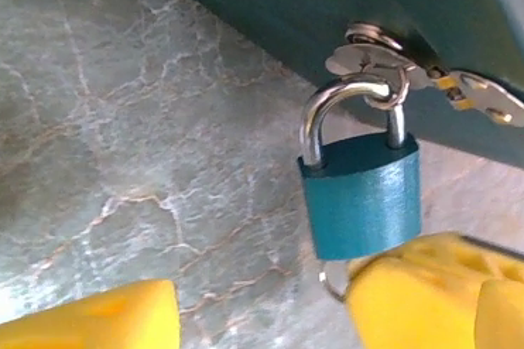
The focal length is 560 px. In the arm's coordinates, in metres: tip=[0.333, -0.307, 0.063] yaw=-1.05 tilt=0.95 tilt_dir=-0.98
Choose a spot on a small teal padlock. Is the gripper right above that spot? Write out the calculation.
Small teal padlock: at (362, 178)
Spot straight below the gripper: (143, 213)
Offset right in the picture ≈ 0.023 m
Offset up in the picture ≈ 0.012 m
Picture right, in the arm's axes = (cos(yaw), sin(yaw)) = (cos(-1.05), sin(-1.05)) = (0.498, -0.867)
Picture up, in the arm's axes = (-sin(yaw), cos(yaw)) = (0.867, 0.498)
Move = offset right · picture right + offset up · picture up = 0.023 · (0.498, -0.867) + 0.012 · (0.867, 0.498) = (0.022, -0.014) m
Goal = tip + move = (0.333, -0.307) + (0.022, -0.014) = (0.355, -0.321) m
Length of the move = √(0.022² + (-0.014)²) = 0.026 m
Lined up (within 0.02 m)? 0.026 ≥ 0.02, so no
